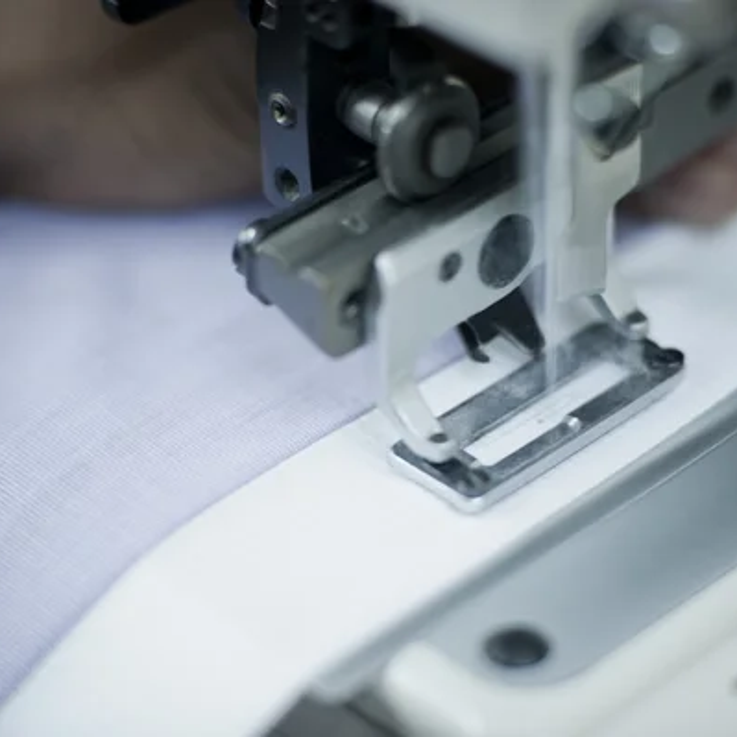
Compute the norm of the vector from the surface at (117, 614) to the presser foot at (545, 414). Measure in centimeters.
approximately 5.9 cm
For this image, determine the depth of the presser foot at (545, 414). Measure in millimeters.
approximately 280 mm
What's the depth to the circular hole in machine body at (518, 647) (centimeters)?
approximately 24.9 cm
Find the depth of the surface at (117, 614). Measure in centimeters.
approximately 26.2 cm
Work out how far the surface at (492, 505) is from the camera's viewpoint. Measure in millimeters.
approximately 267 mm
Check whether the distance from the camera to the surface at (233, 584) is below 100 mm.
no
